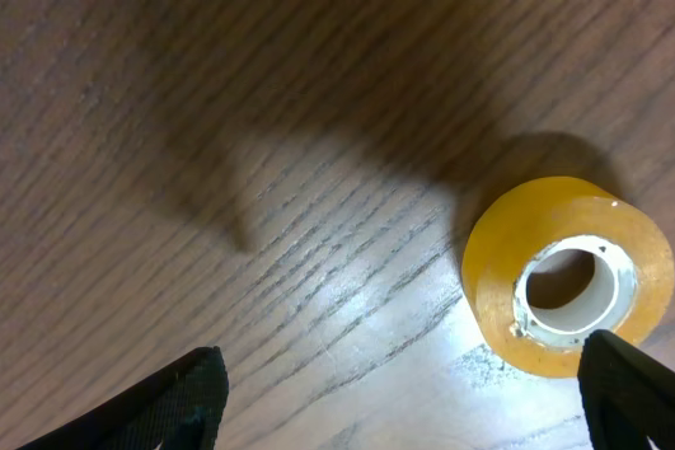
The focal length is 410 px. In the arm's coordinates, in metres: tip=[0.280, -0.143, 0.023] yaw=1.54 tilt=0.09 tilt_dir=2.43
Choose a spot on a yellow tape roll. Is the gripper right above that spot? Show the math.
Yellow tape roll: at (557, 216)
Going straight down, the gripper lands at: (378, 297)
Error right in the picture ≈ 0.044 m
Error up in the picture ≈ 0.033 m
Picture right, in the arm's axes = (cos(yaw), sin(yaw)) = (cos(1.54), sin(1.54)) = (0.031, 1.000)
Picture up, in the arm's axes = (-sin(yaw), cos(yaw)) = (-1.000, 0.031)
Move = error right × picture right + error up × picture up = 0.044 × (0.031, 1.000) + 0.033 × (-1.000, 0.031) = (-0.032, 0.045) m
New position = tip + move = (0.280, -0.143) + (-0.032, 0.045) = (0.248, -0.098) m
Distance to move = √((-0.032)² + 0.045²) = 0.055 m
Lined up (within 0.02 m)? 0.055 ≥ 0.02, so no
